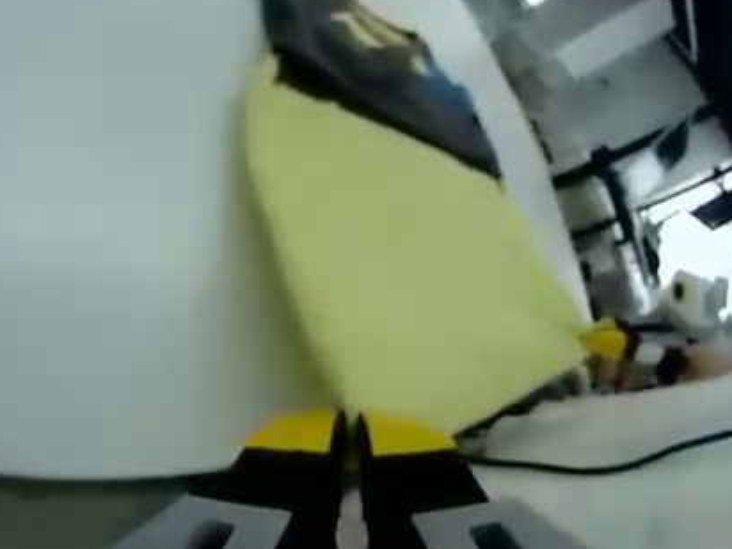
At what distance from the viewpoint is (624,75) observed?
11.814 ft

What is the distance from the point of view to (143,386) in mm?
122

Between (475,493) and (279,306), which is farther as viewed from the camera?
(279,306)

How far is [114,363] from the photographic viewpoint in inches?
4.61

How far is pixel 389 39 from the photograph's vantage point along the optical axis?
14.63 inches

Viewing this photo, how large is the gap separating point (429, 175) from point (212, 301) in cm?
22.5

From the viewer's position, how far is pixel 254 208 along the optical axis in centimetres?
18.5

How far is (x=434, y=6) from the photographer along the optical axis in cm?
61.7

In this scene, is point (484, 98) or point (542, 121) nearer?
point (484, 98)

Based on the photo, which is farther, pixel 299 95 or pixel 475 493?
pixel 299 95

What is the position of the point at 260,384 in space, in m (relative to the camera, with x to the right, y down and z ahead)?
(-0.046, 0.049, 0.159)

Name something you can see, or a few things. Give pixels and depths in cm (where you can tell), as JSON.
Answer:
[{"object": "yellow cloth", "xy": [384, 254], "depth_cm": 23.9}, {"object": "black cable", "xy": [686, 443]}]

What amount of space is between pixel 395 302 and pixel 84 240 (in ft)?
0.563

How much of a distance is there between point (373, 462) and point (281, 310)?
0.366 ft

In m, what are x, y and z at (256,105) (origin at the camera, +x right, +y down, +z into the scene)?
(-0.065, -0.100, 0.203)

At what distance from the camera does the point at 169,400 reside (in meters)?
0.128

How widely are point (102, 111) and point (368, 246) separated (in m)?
0.170

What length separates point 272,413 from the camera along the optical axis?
0.158 metres
